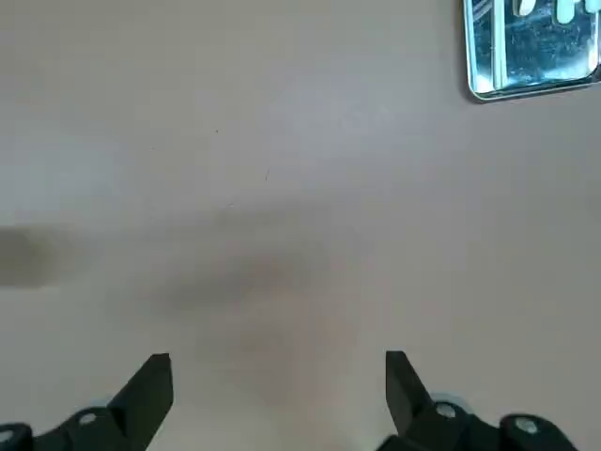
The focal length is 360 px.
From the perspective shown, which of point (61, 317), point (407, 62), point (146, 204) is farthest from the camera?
point (61, 317)

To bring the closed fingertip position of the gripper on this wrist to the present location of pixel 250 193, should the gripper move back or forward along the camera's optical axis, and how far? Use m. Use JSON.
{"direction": "forward", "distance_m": 0.408}

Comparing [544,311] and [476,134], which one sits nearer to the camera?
[476,134]

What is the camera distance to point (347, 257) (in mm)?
578

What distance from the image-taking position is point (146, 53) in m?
0.530

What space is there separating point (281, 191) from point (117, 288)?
31.5cm

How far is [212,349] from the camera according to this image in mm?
611

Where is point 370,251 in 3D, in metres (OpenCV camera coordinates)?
(0.109, 0.038, 0.575)

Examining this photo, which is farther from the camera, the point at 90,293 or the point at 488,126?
the point at 90,293

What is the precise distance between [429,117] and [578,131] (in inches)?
8.77

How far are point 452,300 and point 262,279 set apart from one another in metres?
0.309

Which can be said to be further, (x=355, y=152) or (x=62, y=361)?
(x=62, y=361)

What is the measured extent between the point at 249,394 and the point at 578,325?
559 millimetres

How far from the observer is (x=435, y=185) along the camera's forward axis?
0.555 meters

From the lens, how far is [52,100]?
54.4 cm

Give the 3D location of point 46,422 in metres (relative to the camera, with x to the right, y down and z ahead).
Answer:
(-0.454, 0.347, 0.643)

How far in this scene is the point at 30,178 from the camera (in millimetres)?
567

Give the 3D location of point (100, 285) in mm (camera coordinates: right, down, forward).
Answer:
(-331, 96, 595)

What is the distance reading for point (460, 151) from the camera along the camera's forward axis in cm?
54.5

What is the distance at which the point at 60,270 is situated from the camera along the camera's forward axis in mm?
592

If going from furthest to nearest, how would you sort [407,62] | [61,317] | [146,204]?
[61,317] → [146,204] → [407,62]

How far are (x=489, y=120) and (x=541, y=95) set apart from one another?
8.1cm

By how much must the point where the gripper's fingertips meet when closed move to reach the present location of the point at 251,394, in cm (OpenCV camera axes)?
(-7.9, 23.3, 46.9)

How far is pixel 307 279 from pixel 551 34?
0.500 meters

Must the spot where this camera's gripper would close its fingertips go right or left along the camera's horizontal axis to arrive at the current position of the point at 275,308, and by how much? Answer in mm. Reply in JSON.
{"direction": "left", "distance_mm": 34}

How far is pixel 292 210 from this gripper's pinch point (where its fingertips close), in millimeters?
419

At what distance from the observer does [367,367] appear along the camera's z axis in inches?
24.05
